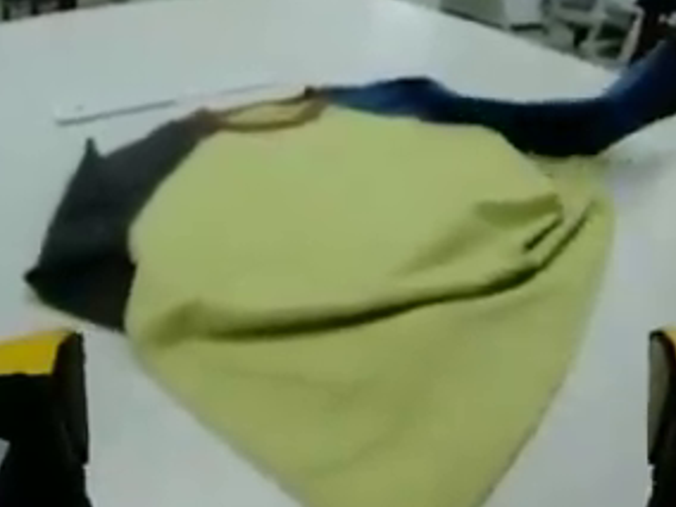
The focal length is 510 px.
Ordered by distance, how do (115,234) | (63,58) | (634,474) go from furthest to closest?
(63,58) → (115,234) → (634,474)

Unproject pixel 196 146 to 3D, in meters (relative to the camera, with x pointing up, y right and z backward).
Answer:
(0.087, -0.121, -0.410)

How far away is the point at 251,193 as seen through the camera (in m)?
0.365

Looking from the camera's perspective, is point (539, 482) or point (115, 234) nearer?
point (539, 482)

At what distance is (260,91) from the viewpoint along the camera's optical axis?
524 millimetres

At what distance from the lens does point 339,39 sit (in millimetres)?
695

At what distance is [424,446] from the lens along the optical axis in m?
0.209

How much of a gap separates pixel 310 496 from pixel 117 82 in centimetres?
51.3

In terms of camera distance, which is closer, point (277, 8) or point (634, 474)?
point (634, 474)

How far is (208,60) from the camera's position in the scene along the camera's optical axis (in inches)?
23.59

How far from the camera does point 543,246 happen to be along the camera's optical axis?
1.022 ft

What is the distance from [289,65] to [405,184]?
0.983 feet

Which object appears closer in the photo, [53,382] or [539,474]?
[53,382]

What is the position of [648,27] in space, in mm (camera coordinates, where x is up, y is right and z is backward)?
(391, 586, -745)

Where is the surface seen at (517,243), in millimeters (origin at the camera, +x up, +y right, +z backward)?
(3, 114, -311)

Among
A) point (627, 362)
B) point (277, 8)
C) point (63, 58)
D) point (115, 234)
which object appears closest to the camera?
point (627, 362)

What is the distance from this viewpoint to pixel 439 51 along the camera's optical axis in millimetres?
672

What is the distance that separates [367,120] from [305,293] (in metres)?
0.240

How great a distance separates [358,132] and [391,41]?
329 millimetres

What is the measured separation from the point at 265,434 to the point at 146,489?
0.059 meters

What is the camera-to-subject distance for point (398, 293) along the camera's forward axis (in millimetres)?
277

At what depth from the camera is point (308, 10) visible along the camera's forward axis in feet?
2.778

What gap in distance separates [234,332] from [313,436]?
0.074 meters
